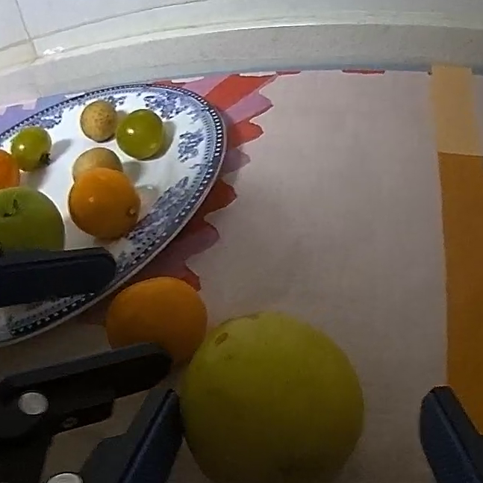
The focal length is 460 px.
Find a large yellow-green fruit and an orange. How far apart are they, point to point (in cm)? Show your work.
Large yellow-green fruit: at (272, 394), depth: about 10.0 cm
Orange: at (101, 202), depth: about 18.7 cm
Gap in the image plane: about 9.9 cm
Depth gap = 18.7 - 10.0 = 8.7 cm
Straight-line distance = sqrt(gap in the image plane^2 + depth gap^2) = sqrt(9.9^2 + 8.7^2) = 13.2 cm
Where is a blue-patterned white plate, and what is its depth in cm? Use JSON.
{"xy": [172, 185], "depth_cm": 21.1}
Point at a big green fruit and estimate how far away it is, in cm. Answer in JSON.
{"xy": [23, 219], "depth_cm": 16.2}
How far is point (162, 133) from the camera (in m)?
0.24
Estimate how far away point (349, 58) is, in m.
0.27
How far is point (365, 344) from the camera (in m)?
0.16
